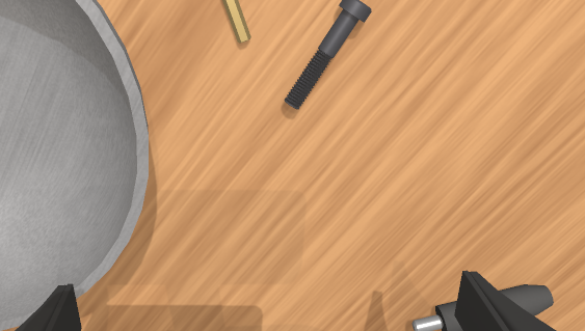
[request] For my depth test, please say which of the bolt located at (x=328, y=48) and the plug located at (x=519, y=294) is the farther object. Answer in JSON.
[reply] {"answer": "plug"}
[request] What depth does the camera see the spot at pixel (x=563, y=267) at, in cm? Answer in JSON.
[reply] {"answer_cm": 21.5}
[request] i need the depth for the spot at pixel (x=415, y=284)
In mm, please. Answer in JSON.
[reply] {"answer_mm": 210}
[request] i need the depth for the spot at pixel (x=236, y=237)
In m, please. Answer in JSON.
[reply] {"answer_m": 0.191}
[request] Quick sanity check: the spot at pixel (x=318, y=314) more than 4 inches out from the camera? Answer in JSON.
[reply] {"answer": true}
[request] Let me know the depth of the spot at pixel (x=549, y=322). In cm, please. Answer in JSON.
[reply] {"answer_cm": 22.6}
